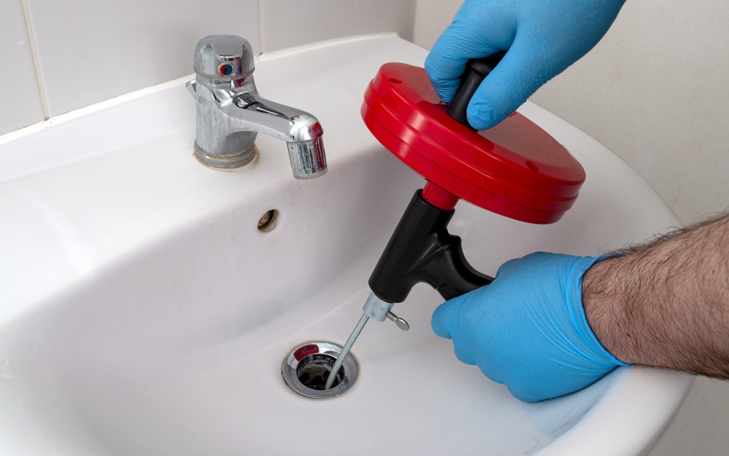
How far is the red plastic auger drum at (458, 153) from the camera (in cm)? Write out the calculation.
Edges: (364, 97), (577, 197)
Real span: about 16.9 cm
Apparent span = sqrt((577 - 364)^2 + (197 - 97)^2) = 235 px
Focal length: about 610 px
Depth = focal length * real span / apparent span = 610 * 16.9 / 235 = 43.9 cm
